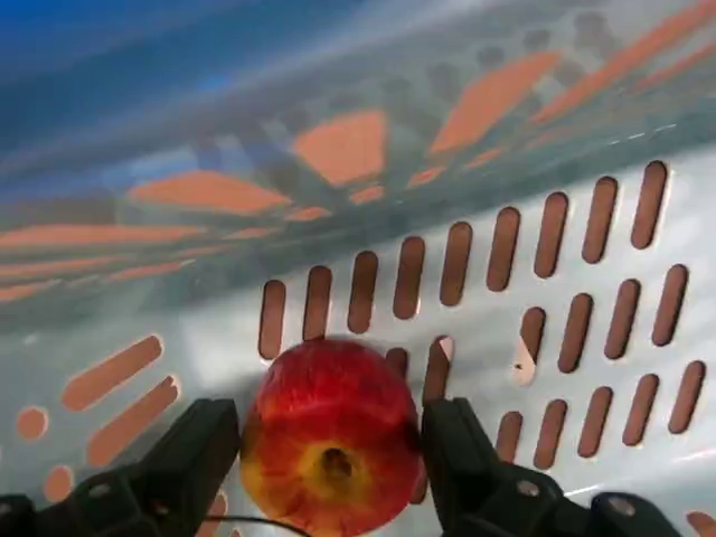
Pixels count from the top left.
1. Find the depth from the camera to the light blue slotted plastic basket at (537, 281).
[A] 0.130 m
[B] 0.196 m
[B] 0.196 m
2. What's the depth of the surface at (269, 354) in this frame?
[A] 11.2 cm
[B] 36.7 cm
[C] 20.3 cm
[C] 20.3 cm
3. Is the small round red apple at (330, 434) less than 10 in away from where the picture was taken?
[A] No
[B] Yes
[B] Yes
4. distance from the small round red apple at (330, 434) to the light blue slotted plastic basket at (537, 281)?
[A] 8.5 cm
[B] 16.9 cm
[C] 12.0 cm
[C] 12.0 cm
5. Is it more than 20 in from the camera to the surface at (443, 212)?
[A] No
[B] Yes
[A] No
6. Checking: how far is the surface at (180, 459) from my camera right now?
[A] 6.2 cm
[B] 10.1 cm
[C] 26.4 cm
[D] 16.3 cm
[B] 10.1 cm
